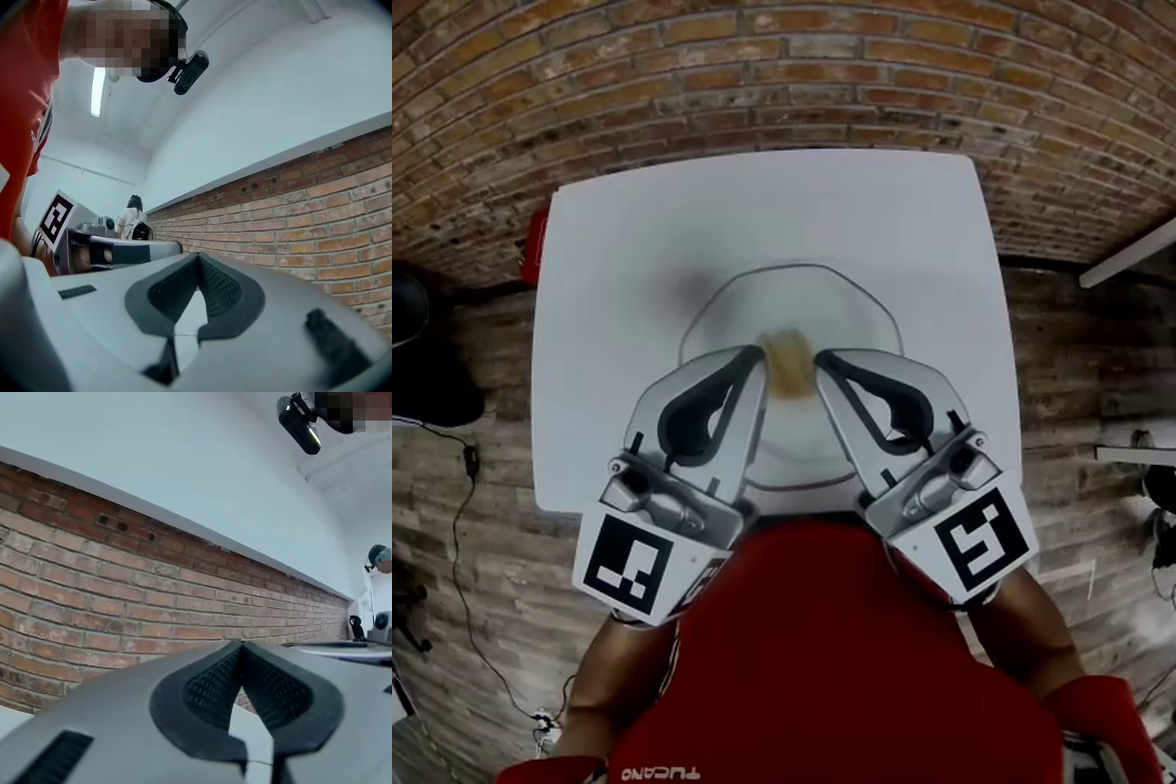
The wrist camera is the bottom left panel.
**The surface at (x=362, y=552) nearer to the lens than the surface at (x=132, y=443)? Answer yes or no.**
No.

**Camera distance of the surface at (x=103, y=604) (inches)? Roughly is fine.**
About 22 inches.

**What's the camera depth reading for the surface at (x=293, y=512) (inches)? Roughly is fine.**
I'd say 42 inches.

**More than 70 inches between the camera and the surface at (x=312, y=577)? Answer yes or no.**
No.

